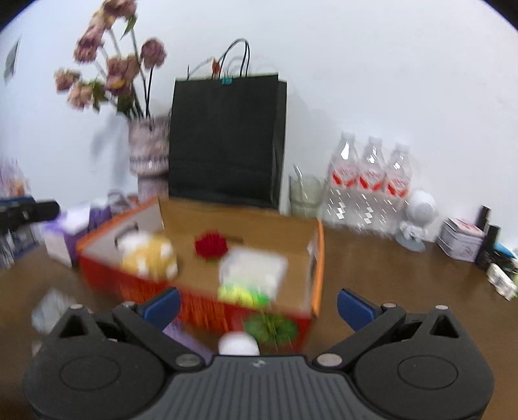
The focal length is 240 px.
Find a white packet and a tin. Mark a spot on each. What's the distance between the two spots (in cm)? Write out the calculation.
White packet: at (254, 268), depth ≈ 32.2 cm
Tin: at (461, 239), depth ≈ 42.7 cm
Difference in the image plane ≈ 49.2 cm
Depth difference = 42.7 - 32.2 = 10.5 cm
Total distance = √(difference in the image plane² + depth difference²) = √(49.2² + 10.5²) = 50.3 cm
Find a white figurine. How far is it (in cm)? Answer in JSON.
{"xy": [417, 220], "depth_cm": 46.0}
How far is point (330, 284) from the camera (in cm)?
36.4
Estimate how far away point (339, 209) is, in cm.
53.1
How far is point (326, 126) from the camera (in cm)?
49.9
